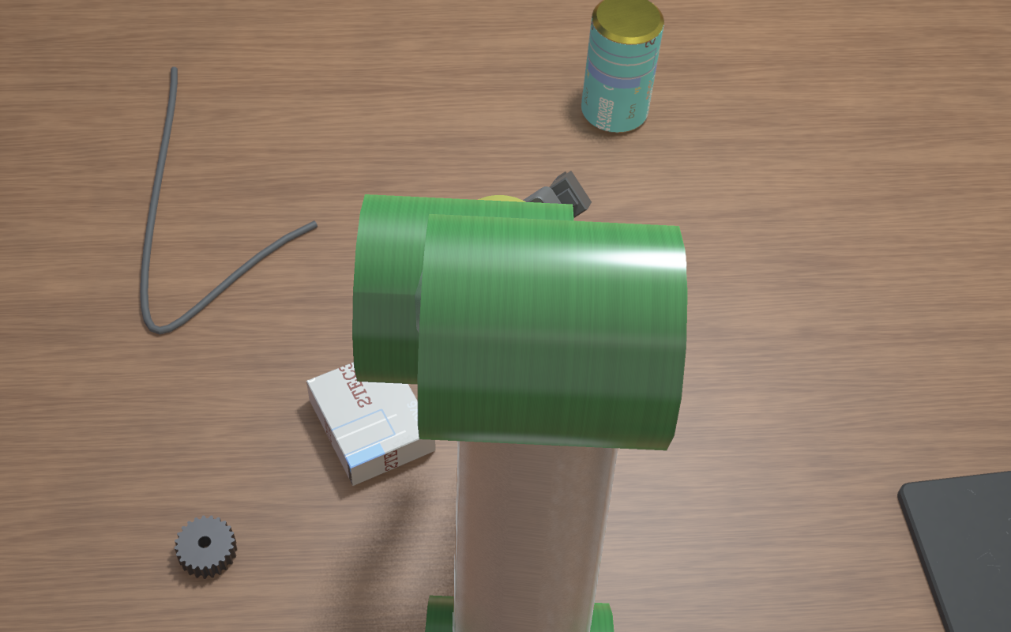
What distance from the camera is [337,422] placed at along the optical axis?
3.359ft

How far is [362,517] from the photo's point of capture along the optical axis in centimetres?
100.9

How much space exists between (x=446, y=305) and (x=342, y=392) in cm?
54.8

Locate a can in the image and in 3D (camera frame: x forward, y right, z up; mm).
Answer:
(621, 64), at (1183, 106, 229)

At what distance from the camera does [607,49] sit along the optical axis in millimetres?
1175

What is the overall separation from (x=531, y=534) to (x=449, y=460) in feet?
1.492

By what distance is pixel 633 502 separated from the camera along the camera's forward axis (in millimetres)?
1026

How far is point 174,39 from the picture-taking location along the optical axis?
4.310 feet

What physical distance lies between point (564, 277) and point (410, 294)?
125mm

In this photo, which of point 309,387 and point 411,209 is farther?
point 309,387

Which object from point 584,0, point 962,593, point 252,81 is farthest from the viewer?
point 584,0

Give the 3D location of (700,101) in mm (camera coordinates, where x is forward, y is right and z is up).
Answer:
(1290, 194, 213)

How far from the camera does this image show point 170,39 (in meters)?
1.313

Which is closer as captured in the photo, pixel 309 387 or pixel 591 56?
pixel 309 387

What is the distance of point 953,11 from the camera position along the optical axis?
54.48 inches

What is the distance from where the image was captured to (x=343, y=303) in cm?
112.8

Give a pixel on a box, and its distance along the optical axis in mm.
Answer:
(367, 423), 1024 mm

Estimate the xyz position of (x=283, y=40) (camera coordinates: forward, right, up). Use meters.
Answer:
(1.318, -0.225, 0.280)

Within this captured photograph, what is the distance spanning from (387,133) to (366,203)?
2.036ft
